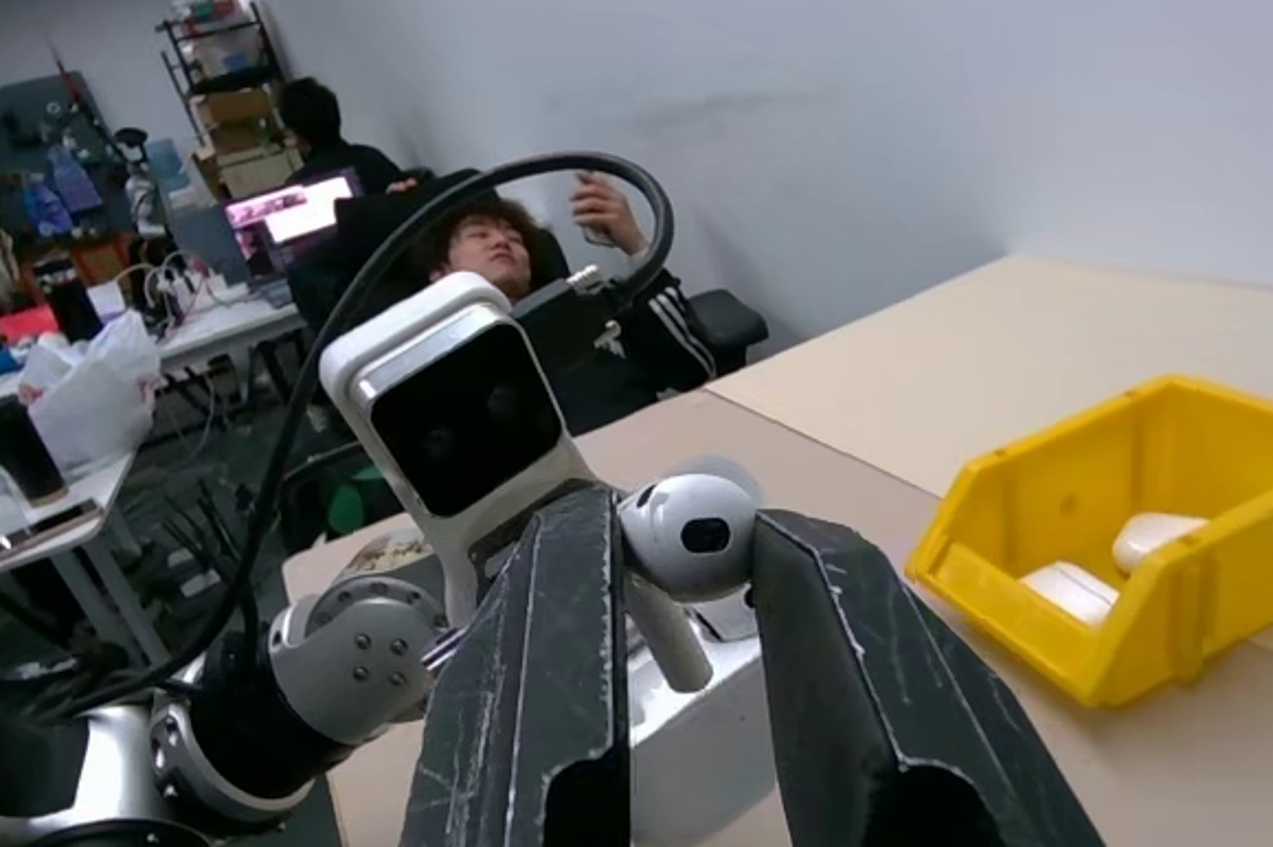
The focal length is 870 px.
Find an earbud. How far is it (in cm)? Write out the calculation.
Pixel: (685, 523)
Edges: (688, 475), (688, 600)
Size in pixels = 600 - 475 = 125 px
Physical size: about 1.5 cm
Depth = focal length * physical size / size in pixels = 870 * 1.5 / 125 = 10.4 cm
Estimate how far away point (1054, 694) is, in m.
0.371
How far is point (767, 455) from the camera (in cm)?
66.7
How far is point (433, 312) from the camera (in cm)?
19.8
